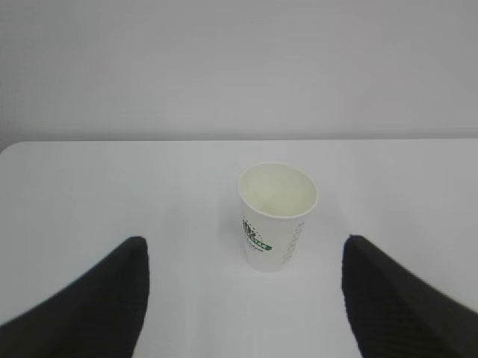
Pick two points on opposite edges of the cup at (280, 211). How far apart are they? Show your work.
Physical span ≈ 12.1 cm
Endpoints: (275, 163), (287, 263)
Span in the image = √((287 − 275)² + (263 − 163)²) = 101 px
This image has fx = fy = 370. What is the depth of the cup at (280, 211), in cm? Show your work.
Distance = focal length × physical span ÷ span in the image = 370 × 12.1 ÷ 101 = 44.3 cm
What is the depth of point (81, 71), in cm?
56.8
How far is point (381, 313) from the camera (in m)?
0.089
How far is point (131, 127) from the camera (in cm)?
64.5
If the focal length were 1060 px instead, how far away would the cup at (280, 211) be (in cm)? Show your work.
Distance = focal length × physical span ÷ span in the image = 1060 × 12.1 ÷ 101 = 127.0 cm
